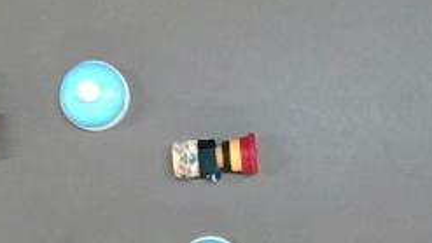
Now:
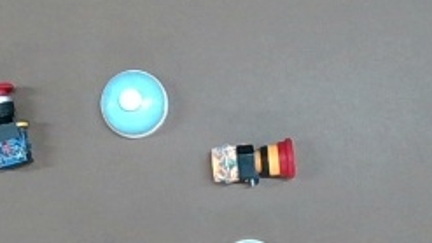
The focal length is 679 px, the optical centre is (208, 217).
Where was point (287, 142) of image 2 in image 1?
[250, 137]
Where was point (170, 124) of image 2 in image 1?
[131, 117]
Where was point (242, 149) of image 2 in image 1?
[203, 143]
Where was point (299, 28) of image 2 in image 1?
[265, 20]
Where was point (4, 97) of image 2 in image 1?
out of view
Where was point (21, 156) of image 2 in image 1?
out of view
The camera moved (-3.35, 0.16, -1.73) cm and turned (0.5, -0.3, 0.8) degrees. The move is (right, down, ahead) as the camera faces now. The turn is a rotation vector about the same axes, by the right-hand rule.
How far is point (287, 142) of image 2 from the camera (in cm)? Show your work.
In image 1: (250, 137)
Lens distortion: small
Corrected for the turn = (250, 137) rotated by (-0.5, 0.3, -0.8) degrees = (252, 142)
Disparity in x = 252 - 287 = -35 px
Pixels from centre = 252 - 208 = 44 px
Depth = (focal length * move right - pixels from centre * move ahead) / disparity = (679 * (-3.35) - 44 * (-1.73)) / (-35) = (-2274.65 - (-76.12)) / (-35) = -2198.53 / (-35) = 62.8 cm
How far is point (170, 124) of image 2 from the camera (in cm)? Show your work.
In image 1: (131, 117)
Lens distortion: small
Corrected for the turn = (131, 117) rotated by (-0.5, 0.3, -0.8) degrees = (133, 124)
Disparity in x = 133 - 170 = -37 px
Pixels from centre = 133 - 208 = -75 px
Depth = (focal length * move right - pixels from centre * move ahead) / disparity = (679 * (-3.35) - (-75) * (-1.73)) / (-37) = (-2274.65 - 129.75) / (-37) = -2404.4 / (-37) = 65.0 cm
